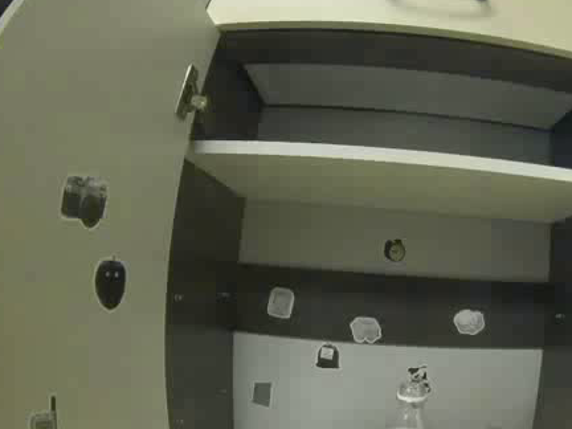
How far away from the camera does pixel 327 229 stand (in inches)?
24.41

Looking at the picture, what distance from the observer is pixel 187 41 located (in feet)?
1.19

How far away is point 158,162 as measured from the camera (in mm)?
354

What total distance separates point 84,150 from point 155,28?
0.13 meters

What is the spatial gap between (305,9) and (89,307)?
0.36 meters

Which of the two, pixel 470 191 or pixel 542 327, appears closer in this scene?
pixel 470 191

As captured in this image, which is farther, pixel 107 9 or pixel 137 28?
pixel 137 28

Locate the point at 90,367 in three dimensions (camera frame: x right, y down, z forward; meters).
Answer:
(-0.143, 0.111, 0.256)

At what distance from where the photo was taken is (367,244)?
0.60 meters

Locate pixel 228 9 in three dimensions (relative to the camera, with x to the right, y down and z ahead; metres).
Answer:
(-0.078, -0.253, 0.417)

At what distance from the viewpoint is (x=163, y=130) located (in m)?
0.35

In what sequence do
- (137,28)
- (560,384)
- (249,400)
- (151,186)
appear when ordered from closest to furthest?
(137,28), (151,186), (560,384), (249,400)

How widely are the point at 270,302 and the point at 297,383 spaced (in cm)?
14.4

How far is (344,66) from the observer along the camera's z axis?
485 mm

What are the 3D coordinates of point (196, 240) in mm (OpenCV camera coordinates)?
(-100, 30, 464)

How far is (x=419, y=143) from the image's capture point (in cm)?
60.1

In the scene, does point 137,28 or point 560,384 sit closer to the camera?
point 137,28

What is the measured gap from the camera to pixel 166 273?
389 millimetres

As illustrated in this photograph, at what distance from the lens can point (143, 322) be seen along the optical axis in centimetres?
34.0

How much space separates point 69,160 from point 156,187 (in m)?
0.12

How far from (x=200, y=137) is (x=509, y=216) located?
0.43 metres

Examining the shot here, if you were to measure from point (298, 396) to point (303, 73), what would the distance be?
0.52 metres

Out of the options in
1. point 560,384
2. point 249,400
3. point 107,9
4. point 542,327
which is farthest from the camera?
point 249,400
